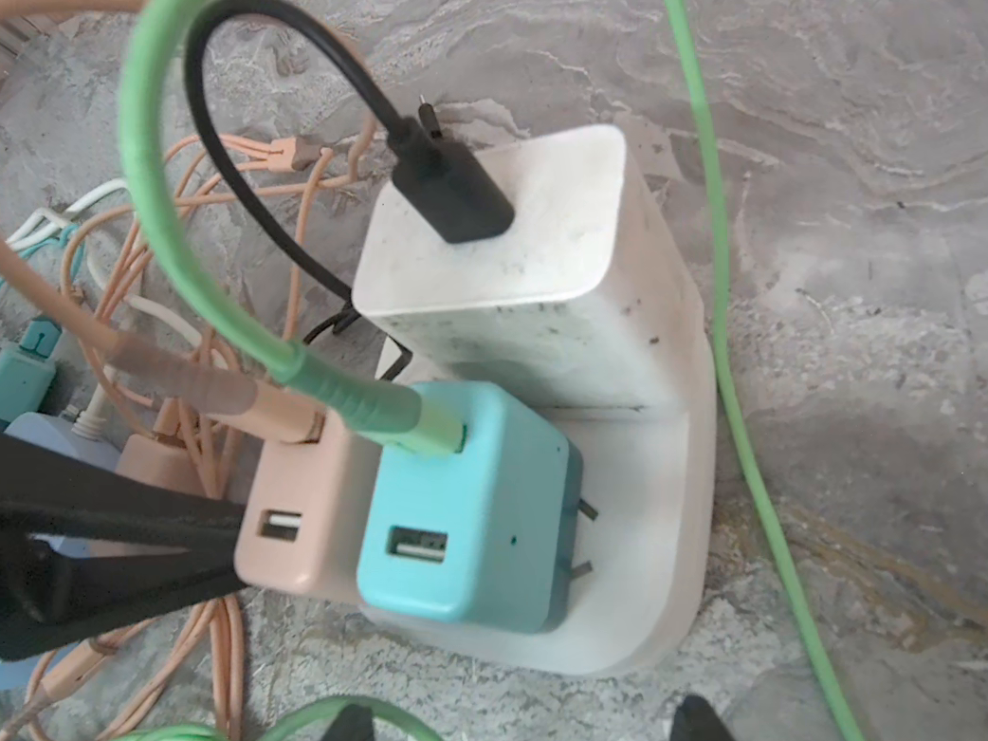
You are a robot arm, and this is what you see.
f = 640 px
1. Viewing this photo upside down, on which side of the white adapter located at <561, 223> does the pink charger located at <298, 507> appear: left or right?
right
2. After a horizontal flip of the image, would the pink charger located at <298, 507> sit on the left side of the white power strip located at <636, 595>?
no
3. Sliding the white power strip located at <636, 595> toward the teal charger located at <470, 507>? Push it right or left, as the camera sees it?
left
